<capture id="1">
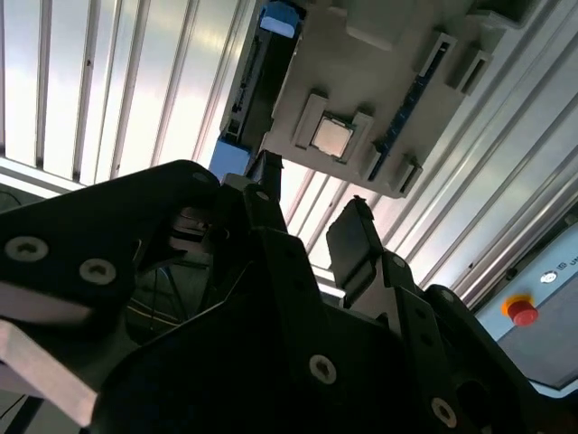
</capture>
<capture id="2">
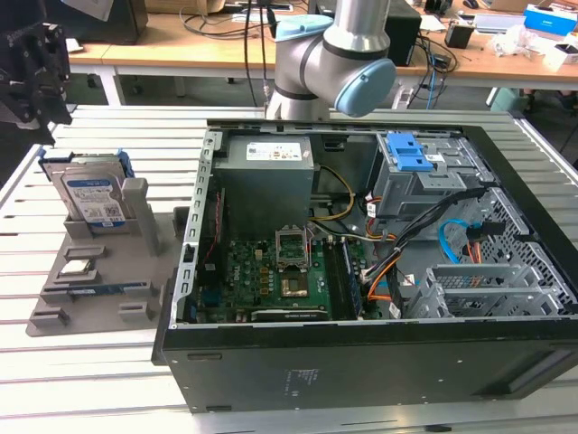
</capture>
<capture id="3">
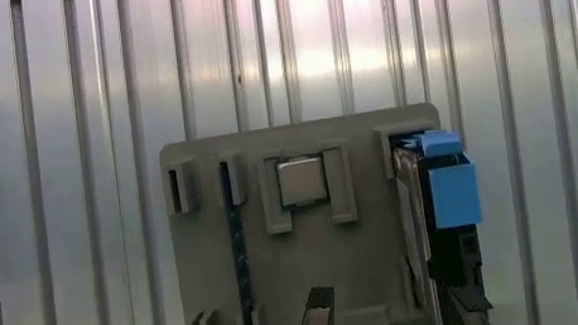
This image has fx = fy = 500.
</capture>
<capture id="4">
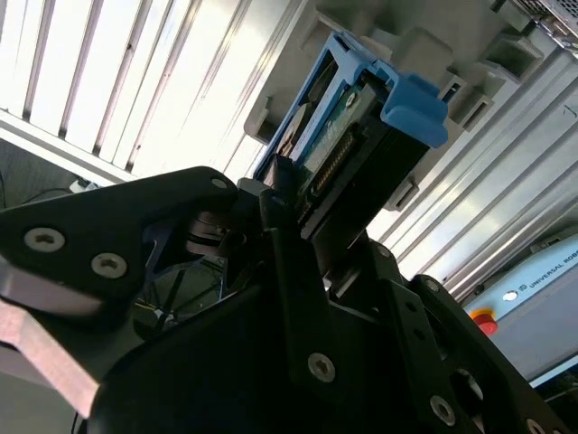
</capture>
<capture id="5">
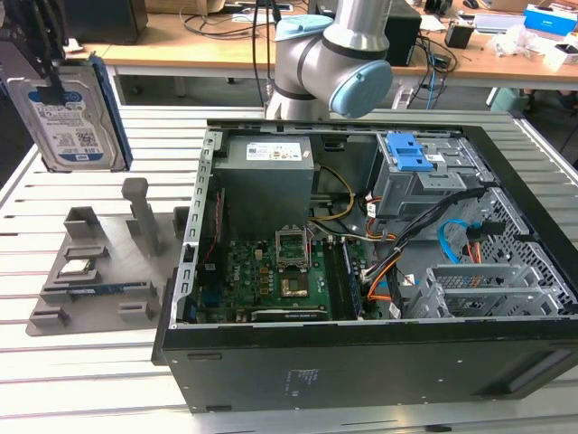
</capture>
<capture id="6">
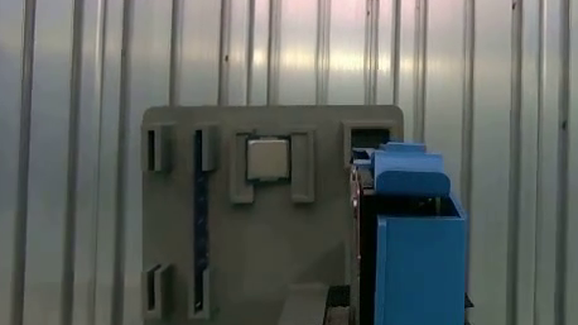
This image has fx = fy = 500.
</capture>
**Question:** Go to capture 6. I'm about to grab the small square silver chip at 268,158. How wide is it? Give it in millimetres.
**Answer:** A gripper closing on the small square silver chip at 268,158 needs an opening of about 31 millimeters.

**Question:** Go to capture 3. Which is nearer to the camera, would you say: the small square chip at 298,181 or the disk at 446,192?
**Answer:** Between the small square chip at 298,181 and the disk at 446,192, the lens is nearest to the disk.

